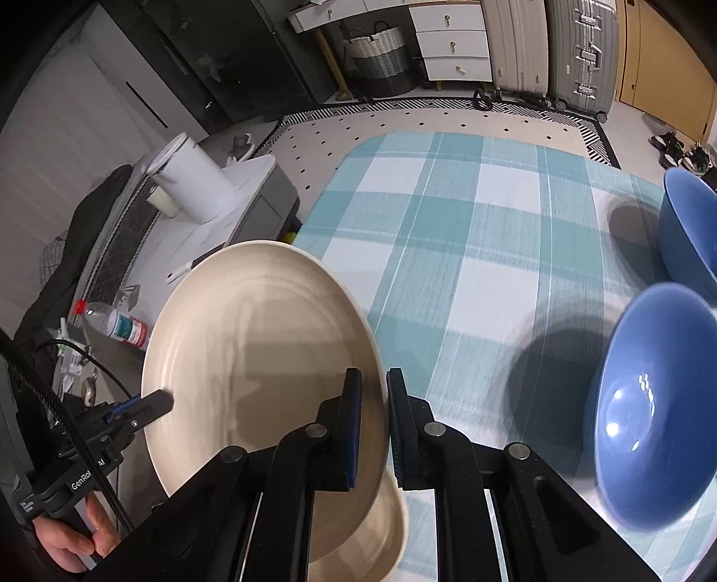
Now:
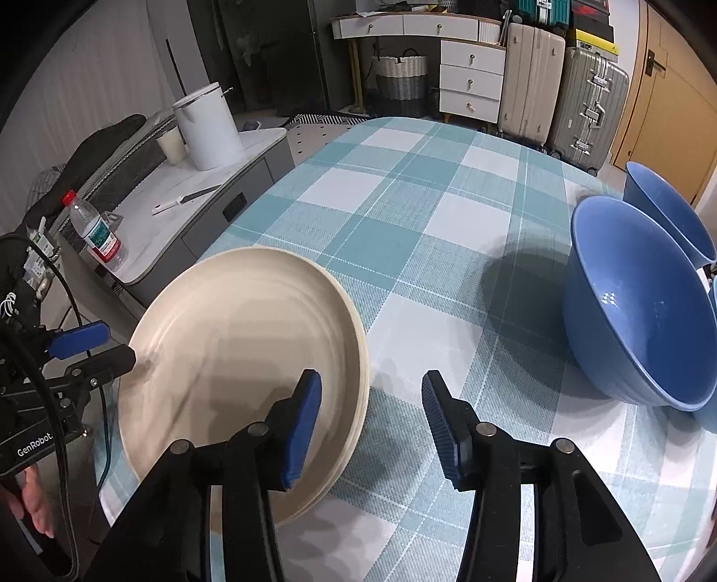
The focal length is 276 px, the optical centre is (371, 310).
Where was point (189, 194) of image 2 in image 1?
[197, 257]
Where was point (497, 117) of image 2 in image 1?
[491, 74]
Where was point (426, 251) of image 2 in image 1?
[451, 354]
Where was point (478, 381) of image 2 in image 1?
hidden
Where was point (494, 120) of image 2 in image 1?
[488, 78]
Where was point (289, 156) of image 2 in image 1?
[288, 184]
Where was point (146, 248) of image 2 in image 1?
hidden
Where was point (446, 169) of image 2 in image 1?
[459, 214]
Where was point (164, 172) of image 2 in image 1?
[165, 227]
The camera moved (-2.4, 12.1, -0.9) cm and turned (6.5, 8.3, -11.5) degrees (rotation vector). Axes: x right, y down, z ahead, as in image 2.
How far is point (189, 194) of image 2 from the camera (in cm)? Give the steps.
In image 1: (197, 257)
Lens distortion: too large to triangulate
Depth by eye ≈ 49.8 cm
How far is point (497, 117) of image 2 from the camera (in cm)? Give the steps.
In image 1: (491, 74)
Lens distortion: too large to triangulate
Depth by eye ≈ 110.3 cm
